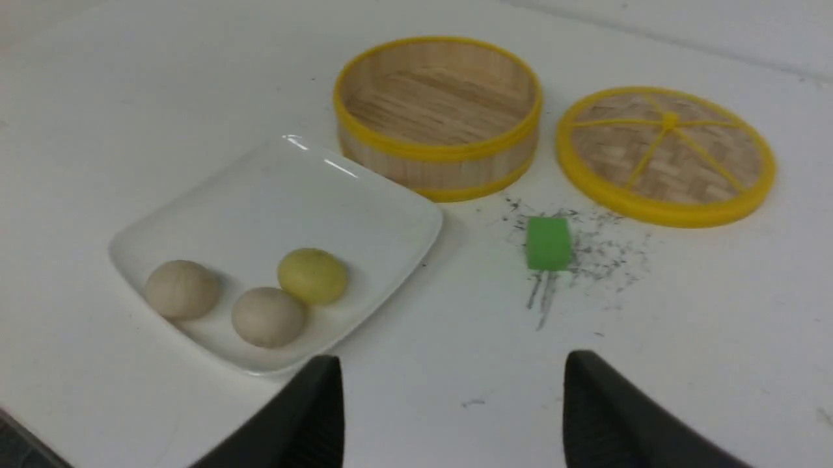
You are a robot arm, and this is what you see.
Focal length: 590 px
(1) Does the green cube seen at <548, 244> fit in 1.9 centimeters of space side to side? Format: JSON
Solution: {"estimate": false}
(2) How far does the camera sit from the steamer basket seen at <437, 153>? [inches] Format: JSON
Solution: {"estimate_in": 22}
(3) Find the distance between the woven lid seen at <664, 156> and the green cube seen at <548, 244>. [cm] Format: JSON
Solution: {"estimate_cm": 18}
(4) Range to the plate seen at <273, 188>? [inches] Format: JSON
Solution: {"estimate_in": 24}
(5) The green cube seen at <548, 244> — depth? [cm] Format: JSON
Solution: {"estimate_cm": 50}
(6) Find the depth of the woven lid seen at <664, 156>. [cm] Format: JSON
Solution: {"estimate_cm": 58}
